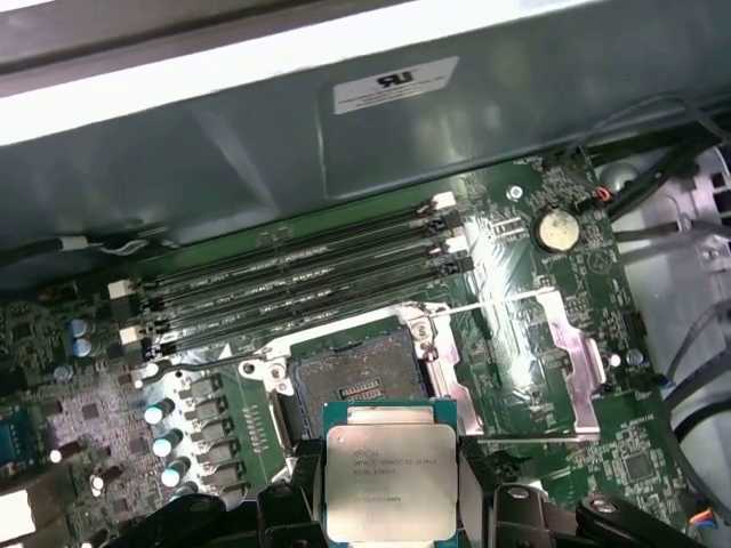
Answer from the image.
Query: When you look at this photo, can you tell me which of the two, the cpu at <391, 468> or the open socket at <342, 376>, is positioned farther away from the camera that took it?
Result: open socket
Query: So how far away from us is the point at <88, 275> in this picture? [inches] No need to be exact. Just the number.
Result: 8
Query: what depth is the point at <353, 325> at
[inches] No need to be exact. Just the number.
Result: 8
